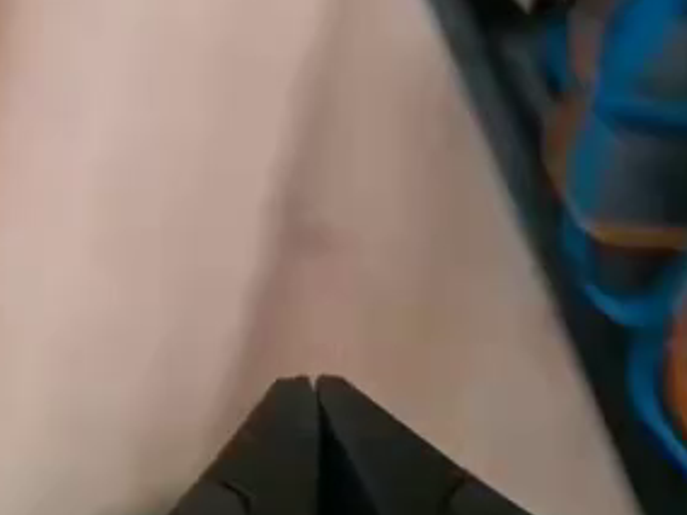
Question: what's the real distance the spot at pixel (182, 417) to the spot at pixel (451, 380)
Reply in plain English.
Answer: Best guess: 57 mm.

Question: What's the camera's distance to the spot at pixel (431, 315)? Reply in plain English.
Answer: Somewhere near 162 mm.

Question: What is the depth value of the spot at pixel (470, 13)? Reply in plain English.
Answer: Roughly 164 mm from the viewpoint.

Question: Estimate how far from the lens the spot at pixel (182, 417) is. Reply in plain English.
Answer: I'd estimate 165 mm.

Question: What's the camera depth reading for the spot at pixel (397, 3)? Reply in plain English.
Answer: Close to 167 mm.

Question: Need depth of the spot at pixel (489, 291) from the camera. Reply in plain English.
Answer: The camera is 162 mm from the spot at pixel (489, 291).

